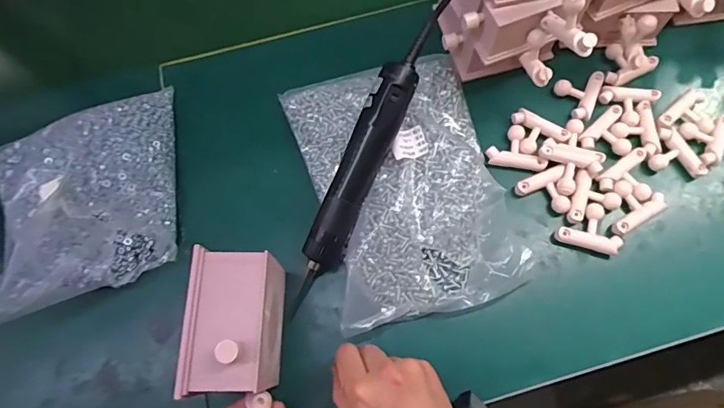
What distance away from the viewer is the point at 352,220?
0.436 metres

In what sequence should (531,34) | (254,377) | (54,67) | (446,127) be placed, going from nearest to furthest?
(254,377), (531,34), (446,127), (54,67)

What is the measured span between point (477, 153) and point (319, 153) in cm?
16.2

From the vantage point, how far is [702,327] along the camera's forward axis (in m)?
0.423

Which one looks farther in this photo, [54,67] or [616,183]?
[54,67]

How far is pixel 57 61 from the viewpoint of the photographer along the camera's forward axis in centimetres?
68.1

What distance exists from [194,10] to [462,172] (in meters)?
0.733

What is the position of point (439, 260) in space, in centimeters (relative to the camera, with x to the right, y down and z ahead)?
(7.6, 5.4, 45.2)

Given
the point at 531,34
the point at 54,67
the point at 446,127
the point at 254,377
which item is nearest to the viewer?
the point at 254,377

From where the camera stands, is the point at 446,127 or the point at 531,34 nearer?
the point at 531,34

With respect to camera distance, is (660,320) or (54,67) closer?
(660,320)

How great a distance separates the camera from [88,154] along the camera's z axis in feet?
1.503

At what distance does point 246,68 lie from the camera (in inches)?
22.33

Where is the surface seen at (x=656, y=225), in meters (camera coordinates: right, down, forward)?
(0.294, 0.021, 0.456)

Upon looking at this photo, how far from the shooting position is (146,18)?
2.712 feet

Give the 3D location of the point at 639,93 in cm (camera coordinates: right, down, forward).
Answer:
(29.7, -11.9, 48.5)

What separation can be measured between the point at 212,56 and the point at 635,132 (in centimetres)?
47.5

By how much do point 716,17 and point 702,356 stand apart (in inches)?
34.74

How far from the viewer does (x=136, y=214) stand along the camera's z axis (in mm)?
454

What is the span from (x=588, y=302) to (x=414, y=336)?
0.170 m

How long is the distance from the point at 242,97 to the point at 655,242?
479 millimetres

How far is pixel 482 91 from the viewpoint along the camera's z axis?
19.91 inches

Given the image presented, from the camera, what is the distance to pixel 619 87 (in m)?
0.489
